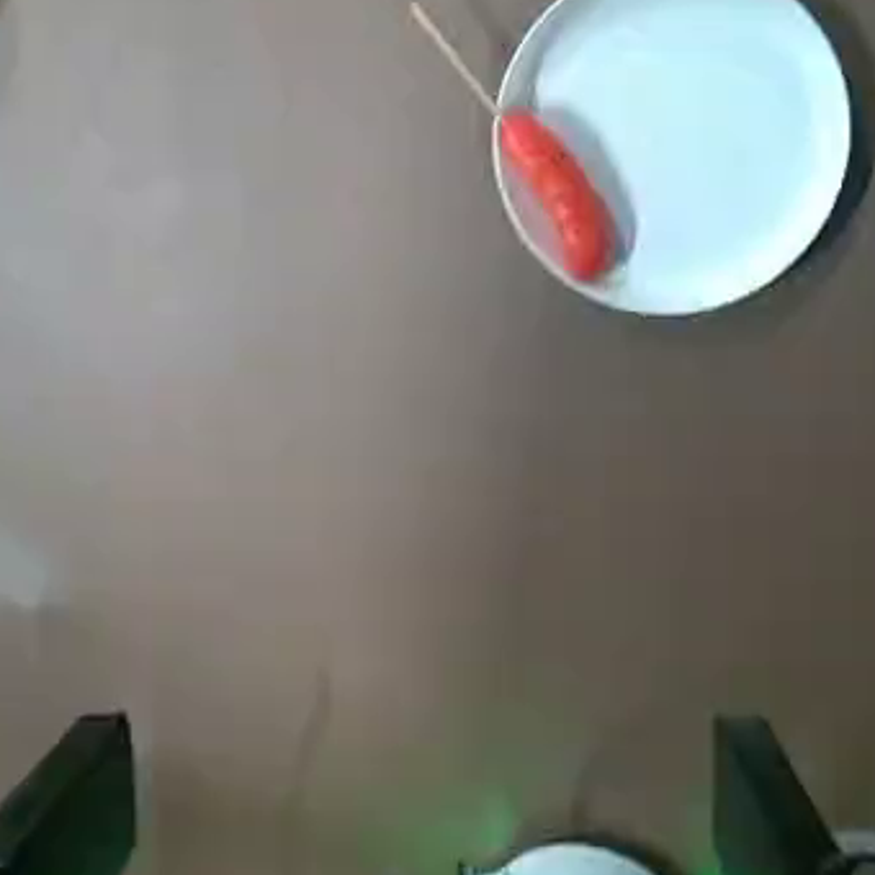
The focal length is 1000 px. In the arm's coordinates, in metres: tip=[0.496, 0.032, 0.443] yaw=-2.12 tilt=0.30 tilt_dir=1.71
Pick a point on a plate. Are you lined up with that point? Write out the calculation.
Plate: pixel (678, 70)
Spot straight below the gripper: (653, 247)
Gap right in the picture ≈ 0.009 m
Gap up in the picture ≈ 0.095 m
Picture right, in the arm's axes = (cos(yaw), sin(yaw)) = (cos(-2.12), sin(-2.12)) = (-0.522, -0.853)
Picture up, in the arm's axes = (-sin(yaw), cos(yaw)) = (0.853, -0.522)
Move = gap right · picture right + gap up · picture up = 0.009 · (-0.522, -0.853) + 0.095 · (0.853, -0.522) = (0.076, -0.057) m
Goal = tip + move = (0.496, 0.032) + (0.076, -0.057) = (0.572, -0.025) m
Distance to move = √(0.076² + (-0.057)²) = 0.095 m
Lined up (within 0.02 m)? 0.095 ≥ 0.02, so no
